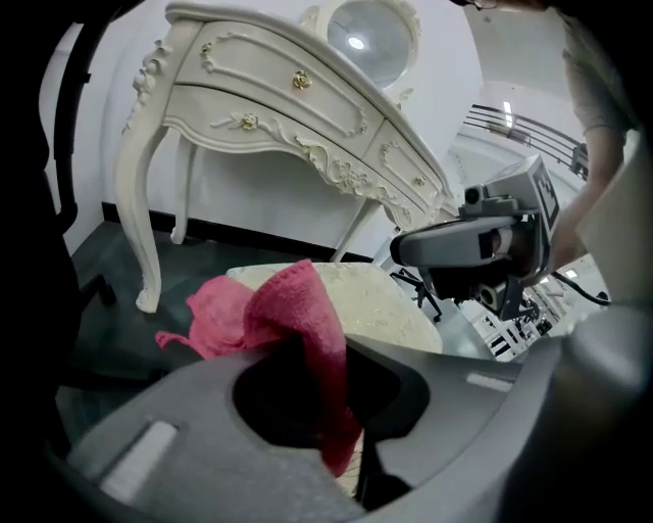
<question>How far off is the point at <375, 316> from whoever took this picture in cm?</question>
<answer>The point at <375, 316> appears at a camera distance of 20.8 cm.</answer>
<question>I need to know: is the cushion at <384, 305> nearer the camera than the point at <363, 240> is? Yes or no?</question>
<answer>Yes.</answer>
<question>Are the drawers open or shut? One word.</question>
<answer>Shut</answer>
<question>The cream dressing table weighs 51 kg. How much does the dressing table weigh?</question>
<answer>The dressing table weighs 51 kg.</answer>
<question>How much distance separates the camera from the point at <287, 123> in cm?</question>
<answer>From the viewpoint of this photo, the point at <287, 123> is 21.7 cm away.</answer>
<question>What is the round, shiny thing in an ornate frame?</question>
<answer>A mirror</answer>
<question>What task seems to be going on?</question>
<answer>Handling a pink cloth</answer>
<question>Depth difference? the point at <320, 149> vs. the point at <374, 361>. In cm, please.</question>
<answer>Relative to the camera, the point at <320, 149> is deeper than the point at <374, 361> by 21.7 cm.</answer>
